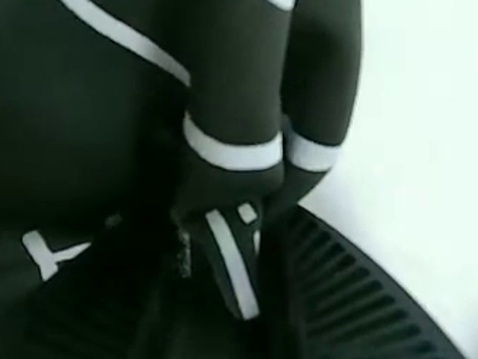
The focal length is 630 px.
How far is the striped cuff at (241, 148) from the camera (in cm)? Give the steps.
True size: about 1.7 cm
Opposite edges: (184, 136), (281, 157)
Size in pixels = sqrt((281 - 184)^2 + (157 - 136)^2) = 99 px
Distance from the camera = focal length * true size / size in pixels = 630 * 1.7 / 99 = 10.8 cm
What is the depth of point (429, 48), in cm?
11.0
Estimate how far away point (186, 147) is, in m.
0.111
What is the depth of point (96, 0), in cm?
10.8
